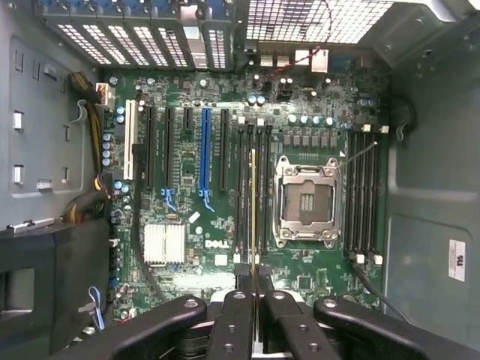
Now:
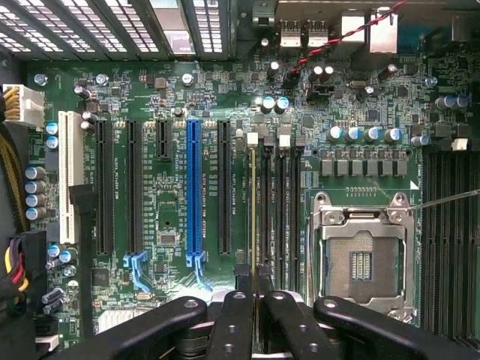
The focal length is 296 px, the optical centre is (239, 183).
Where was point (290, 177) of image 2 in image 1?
[264, 145]
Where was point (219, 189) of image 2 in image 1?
[220, 151]
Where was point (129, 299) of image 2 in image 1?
[162, 218]
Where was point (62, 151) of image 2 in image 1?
[127, 124]
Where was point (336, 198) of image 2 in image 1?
[292, 159]
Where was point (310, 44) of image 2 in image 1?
[278, 65]
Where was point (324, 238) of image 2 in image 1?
[284, 183]
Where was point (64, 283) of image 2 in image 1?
[122, 207]
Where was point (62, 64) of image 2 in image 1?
[127, 71]
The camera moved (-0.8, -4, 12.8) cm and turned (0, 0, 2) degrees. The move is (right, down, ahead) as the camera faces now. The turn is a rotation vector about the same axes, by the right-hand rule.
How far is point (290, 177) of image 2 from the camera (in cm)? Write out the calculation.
Match in image 1: (264, 145)
Lens distortion: small
Without the rotation = (264, 145) rotated by (0, 0, -2) degrees = (263, 144)
Shift in y = 144 - 177 = -33 px
Pixels from centre = 144 - 183 = -39 px
Depth = (focal length × move down - pixels from centre × move ahead) / shift = (296 × (-4) - (-39) × 12.8) / (-33) = (-1184 - (-499.2)) / (-33) = -684.8 / (-33) = 20.8 cm
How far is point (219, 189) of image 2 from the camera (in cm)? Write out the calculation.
Match in image 1: (220, 151)
Lens distortion: small
Without the rotation = (220, 151) rotated by (0, 0, -2) degrees = (219, 152)
Shift in y = 152 - 189 = -37 px
Pixels from centre = 152 - 183 = -31 px
Depth = (focal length × move down - pixels from centre × move ahead) / shift = (296 × (-4) - (-31) × 12.8) / (-37) = (-1184 - (-396.8)) / (-37) = -787.2 / (-37) = 21.3 cm
